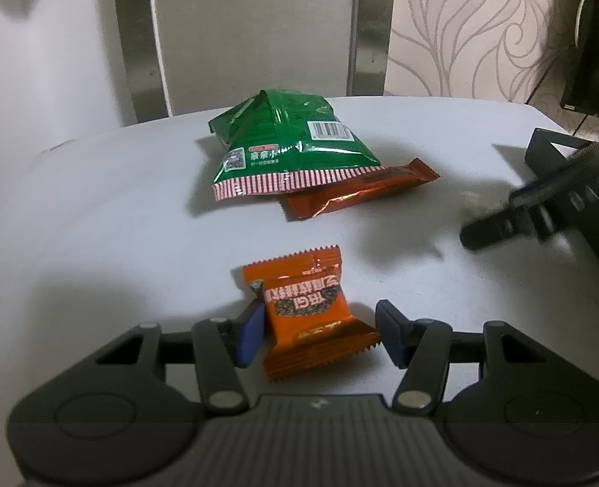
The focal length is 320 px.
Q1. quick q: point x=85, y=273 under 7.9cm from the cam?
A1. No

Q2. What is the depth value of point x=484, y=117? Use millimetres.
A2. Close to 360mm.

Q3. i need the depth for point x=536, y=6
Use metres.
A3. It's about 0.371m away.

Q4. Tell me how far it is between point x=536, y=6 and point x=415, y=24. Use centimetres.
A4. Roughly 30.3cm.

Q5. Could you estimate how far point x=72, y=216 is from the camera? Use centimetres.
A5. 22.9cm or so.

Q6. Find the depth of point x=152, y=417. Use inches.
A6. 2.1in, roughly.

